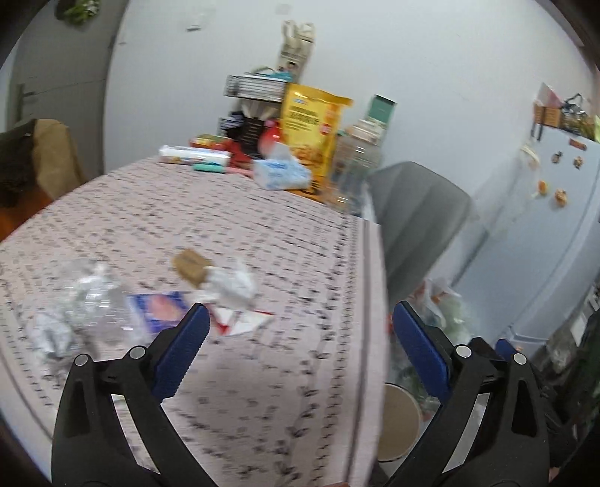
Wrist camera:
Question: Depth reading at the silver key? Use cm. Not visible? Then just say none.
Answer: none

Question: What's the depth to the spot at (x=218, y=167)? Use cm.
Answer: 55.2 cm

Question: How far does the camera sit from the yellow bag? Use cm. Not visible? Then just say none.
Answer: 64.8 cm

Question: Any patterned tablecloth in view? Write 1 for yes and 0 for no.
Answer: 1

